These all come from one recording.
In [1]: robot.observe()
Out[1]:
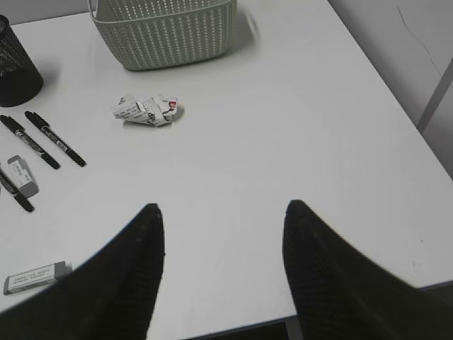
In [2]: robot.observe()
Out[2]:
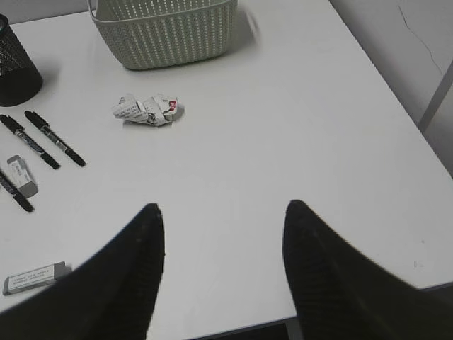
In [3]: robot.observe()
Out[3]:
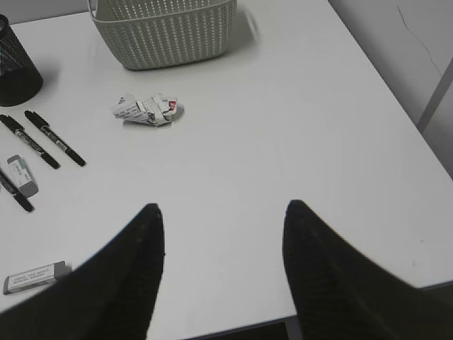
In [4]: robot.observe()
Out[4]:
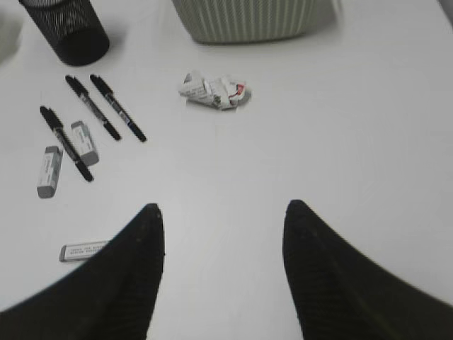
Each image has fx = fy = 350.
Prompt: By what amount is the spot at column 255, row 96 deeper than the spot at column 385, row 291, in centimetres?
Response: 35.4 centimeters

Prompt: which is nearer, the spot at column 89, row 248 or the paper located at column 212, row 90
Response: The spot at column 89, row 248

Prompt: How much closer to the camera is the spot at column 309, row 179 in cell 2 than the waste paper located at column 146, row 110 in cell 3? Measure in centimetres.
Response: 5.8 centimeters

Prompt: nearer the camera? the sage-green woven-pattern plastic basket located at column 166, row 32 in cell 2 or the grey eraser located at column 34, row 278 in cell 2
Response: The grey eraser

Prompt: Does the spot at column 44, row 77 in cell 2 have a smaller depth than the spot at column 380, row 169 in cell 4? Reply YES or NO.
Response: NO

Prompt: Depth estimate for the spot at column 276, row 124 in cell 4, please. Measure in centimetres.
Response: 39.8 centimeters

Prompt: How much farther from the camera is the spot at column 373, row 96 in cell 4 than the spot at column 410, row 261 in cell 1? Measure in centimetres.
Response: 8.7 centimeters

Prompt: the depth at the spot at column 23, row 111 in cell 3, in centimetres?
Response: 48.0 centimeters

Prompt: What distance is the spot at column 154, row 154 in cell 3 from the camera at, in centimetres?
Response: 41.5 centimeters

